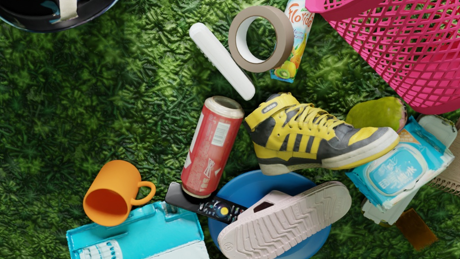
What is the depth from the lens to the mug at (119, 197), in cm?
73.5
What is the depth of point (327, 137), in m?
0.59
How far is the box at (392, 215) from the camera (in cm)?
71.9
